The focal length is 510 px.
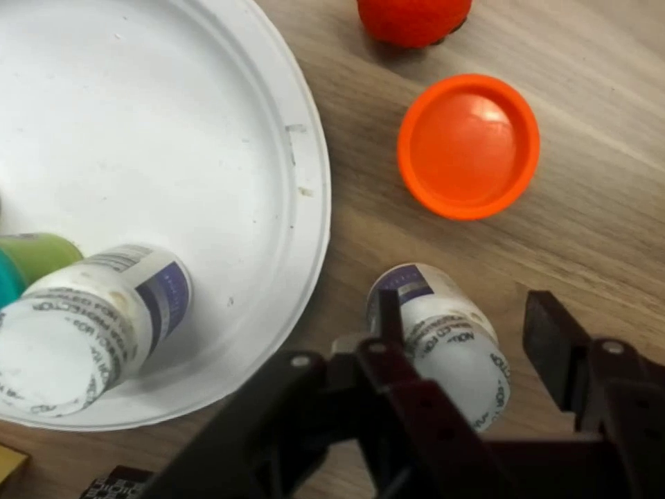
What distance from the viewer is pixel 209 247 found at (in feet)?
0.799

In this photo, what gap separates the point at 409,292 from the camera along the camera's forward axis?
0.195 metres

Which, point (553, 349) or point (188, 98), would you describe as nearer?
point (553, 349)

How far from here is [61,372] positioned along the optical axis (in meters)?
0.167

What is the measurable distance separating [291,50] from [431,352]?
14.7cm

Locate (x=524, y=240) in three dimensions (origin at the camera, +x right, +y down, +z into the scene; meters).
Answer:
(0.093, -0.004, 0.239)

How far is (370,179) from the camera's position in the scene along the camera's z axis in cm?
23.6

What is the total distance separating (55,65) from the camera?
23.1cm

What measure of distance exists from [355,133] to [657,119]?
141mm

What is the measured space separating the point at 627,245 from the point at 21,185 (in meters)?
0.285

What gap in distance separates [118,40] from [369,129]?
11.5cm

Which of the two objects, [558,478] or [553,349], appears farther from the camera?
[553,349]

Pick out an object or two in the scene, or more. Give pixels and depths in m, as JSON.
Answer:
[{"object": "bottle", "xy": [453, 332], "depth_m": 0.161}, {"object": "cap", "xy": [463, 378], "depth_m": 0.161}, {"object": "tray", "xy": [219, 166], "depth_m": 0.236}]

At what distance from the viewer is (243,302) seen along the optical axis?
24.2 cm

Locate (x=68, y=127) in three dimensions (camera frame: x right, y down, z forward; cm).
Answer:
(-11.7, -5.4, 23.6)

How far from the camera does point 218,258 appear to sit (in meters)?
0.244

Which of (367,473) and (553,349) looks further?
(367,473)

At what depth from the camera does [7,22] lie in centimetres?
22.8
